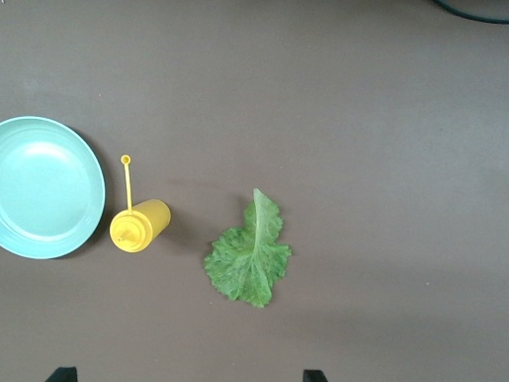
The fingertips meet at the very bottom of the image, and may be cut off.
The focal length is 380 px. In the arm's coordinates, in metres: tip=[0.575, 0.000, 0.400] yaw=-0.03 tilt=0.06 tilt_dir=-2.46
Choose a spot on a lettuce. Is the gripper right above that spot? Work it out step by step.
Lettuce: at (248, 259)
Where the gripper would land: (220, 238)
Offset right in the image ≈ 0.040 m
Offset up in the image ≈ -0.029 m
Image right, in the arm's axes = (cos(yaw), sin(yaw)) = (cos(-0.03), sin(-0.03)) = (1.000, -0.030)
Image up, in the arm's axes = (-sin(yaw), cos(yaw)) = (0.030, 1.000)
Move = offset right × image right + offset up × image up = 0.040 × (1.000, -0.030) + (-0.029) × (0.030, 1.000) = (0.039, -0.030) m
Goal = tip + move = (0.575, 0.000) + (0.039, -0.030) = (0.614, -0.030) m
Length of the move = √(0.039² + (-0.030)²) = 0.049 m
Lined up (within 0.02 m)? 0.049 ≥ 0.02, so no
